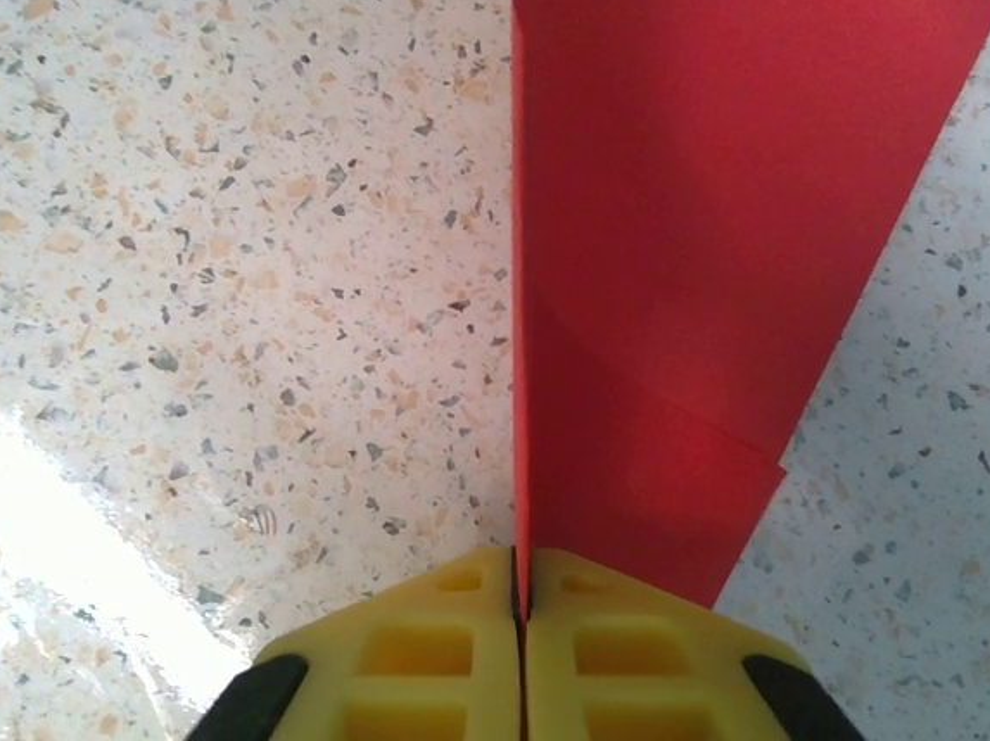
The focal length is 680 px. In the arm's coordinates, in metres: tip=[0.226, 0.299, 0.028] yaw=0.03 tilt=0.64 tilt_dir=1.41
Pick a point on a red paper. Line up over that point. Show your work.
Red paper: at (742, 80)
Spot straight below the gripper: (505, 562)
Gap right in the picture ≈ 0.046 m
Gap up in the picture ≈ 0.087 m
Picture right, in the arm's axes = (cos(yaw), sin(yaw)) = (cos(0.03), sin(0.03)) = (1.000, 0.030)
Picture up, in the arm's axes = (-sin(yaw), cos(yaw)) = (-0.030, 1.000)
Move = gap right × picture right + gap up × picture up = 0.046 × (1.000, 0.030) + 0.087 × (-0.030, 1.000) = (0.043, 0.088) m
Goal = tip + move = (0.226, 0.299) + (0.043, 0.088) = (0.269, 0.387) m
Length of the move = √(0.043² + 0.088²) = 0.098 m
Lined up to begin with (within 0.02 m)? 0.098 ≥ 0.02, so no
